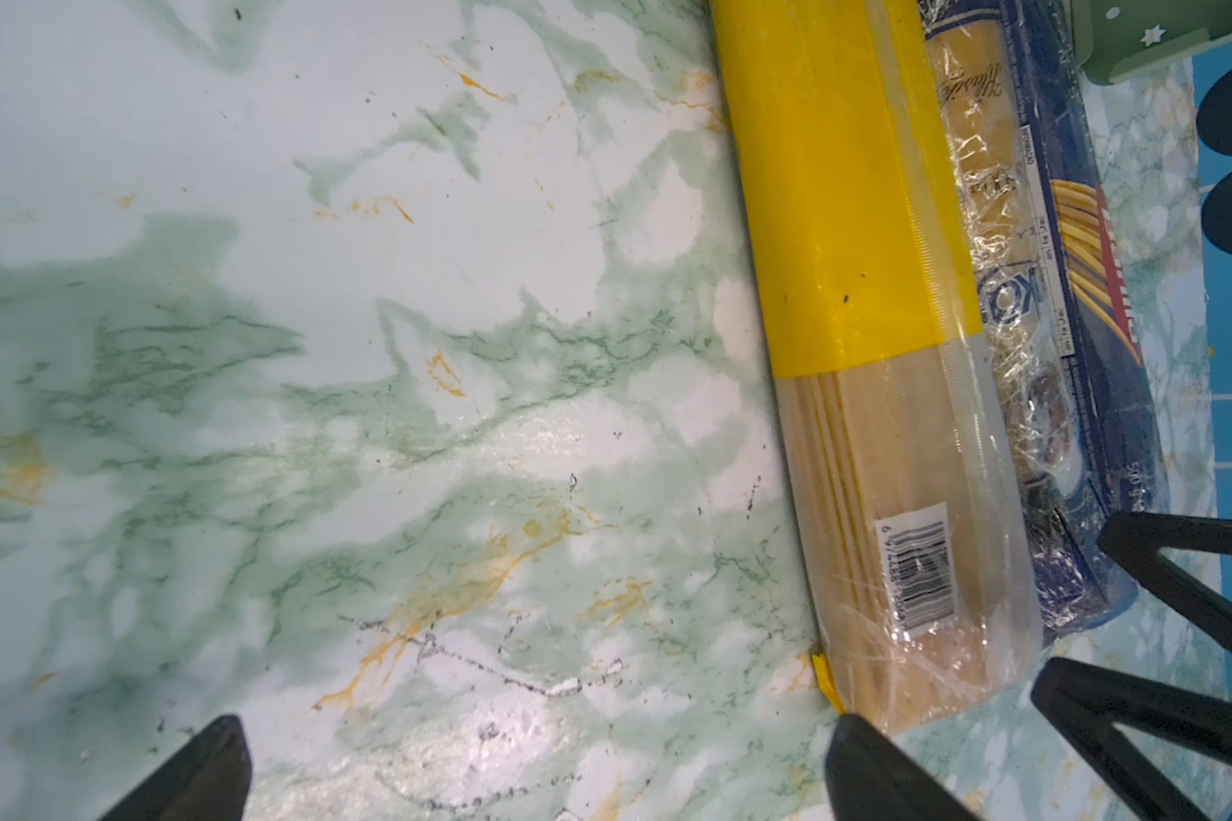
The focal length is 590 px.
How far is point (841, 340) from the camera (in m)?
0.184
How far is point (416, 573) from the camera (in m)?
0.144
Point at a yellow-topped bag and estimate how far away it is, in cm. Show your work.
Position in the image: (917, 563)
Endpoints: (767, 328), (975, 289)
Span in the image = sqrt((975 - 767)^2 + (328 - 289)^2) = 212 px
Actual span ≈ 6.9 cm
Distance from the camera = focal length * actual span / span in the image = 590 * 6.9 / 212 = 19.2 cm
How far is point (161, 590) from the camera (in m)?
0.117
